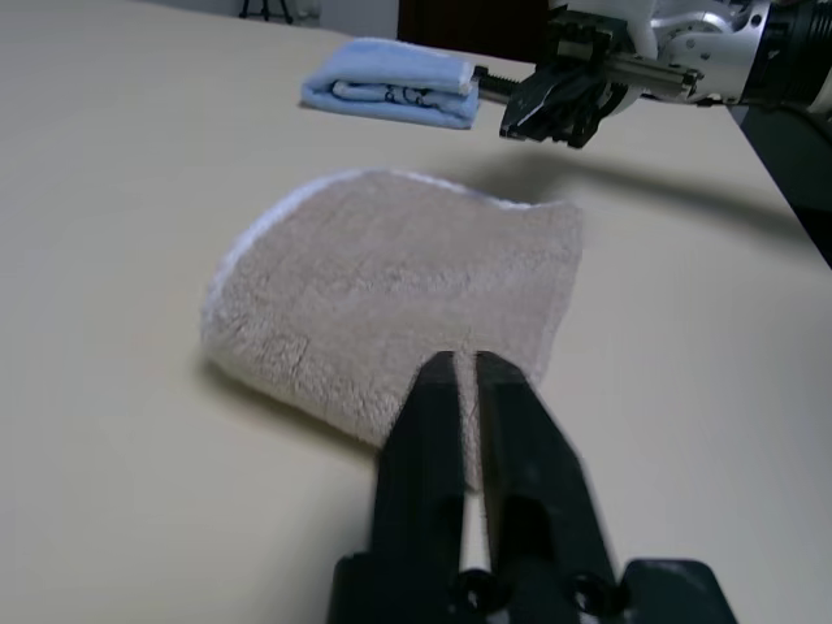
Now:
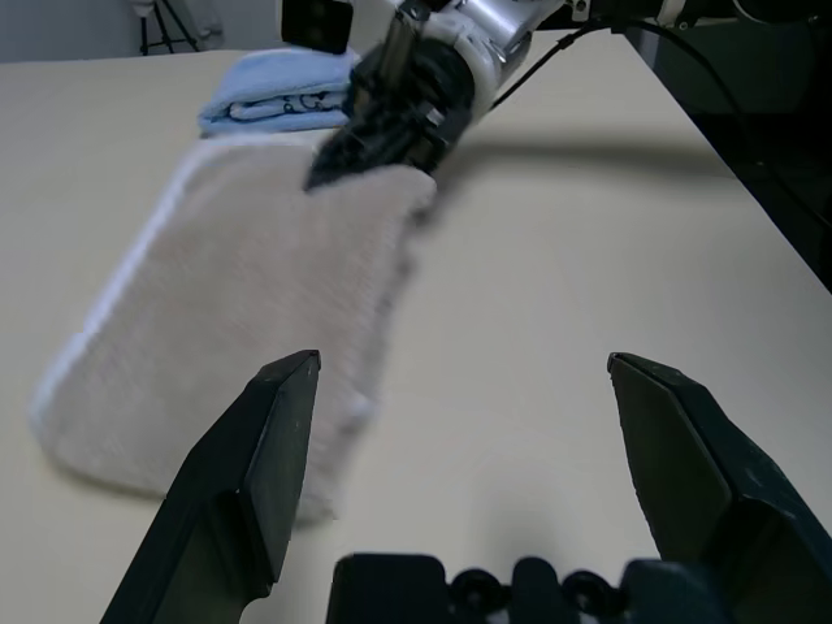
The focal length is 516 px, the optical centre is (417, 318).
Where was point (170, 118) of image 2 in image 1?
[272, 82]
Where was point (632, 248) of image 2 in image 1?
[713, 304]
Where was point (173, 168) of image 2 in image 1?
[269, 128]
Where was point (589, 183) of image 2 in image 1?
[676, 233]
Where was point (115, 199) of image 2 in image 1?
[210, 144]
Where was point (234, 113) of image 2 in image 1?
[337, 90]
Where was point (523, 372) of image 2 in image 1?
[592, 396]
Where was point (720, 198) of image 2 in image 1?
[808, 276]
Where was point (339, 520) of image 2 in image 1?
hidden
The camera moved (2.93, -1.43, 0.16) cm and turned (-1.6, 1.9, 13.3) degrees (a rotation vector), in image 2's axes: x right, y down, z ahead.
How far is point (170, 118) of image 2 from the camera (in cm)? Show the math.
Match in image 1: (272, 82)
Lens distortion: small
Corrected for the turn = (272, 82) rotated by (1.6, -1.9, -13.3) degrees = (198, 104)
Disparity in x = 198 - 170 = 28 px
Pixels from centre = 198 - 417 = -219 px
Depth = (focal length × move right - pixels from centre × move ahead) / disparity = (516 × 2.93 - (-219) × 0.16) / 28 = (1511.88 - (-35.04)) / 28 = 1546.92 / 28 = 55.2 cm
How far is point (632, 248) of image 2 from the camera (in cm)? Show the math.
Match in image 1: (713, 304)
Lens distortion: small
Corrected for the turn = (713, 304) rotated by (1.6, -1.9, -13.3) degrees = (679, 225)
Disparity in x = 679 - 632 = 47 px
Pixels from centre = 679 - 417 = 262 px
Depth = (focal length × move right - pixels from centre × move ahead) / disparity = (516 × 2.93 - 262 × 0.16) / 47 = (1511.88 - 41.92) / 47 = 1469.96 / 47 = 31.3 cm
